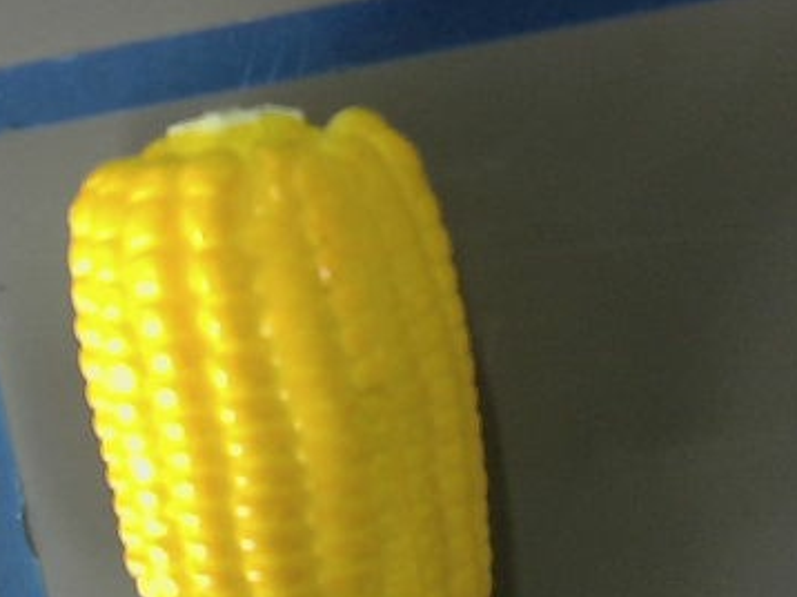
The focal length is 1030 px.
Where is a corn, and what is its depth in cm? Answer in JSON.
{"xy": [270, 317], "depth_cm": 11.8}
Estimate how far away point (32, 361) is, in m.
0.167
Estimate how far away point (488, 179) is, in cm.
15.9
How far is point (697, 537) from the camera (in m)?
0.168
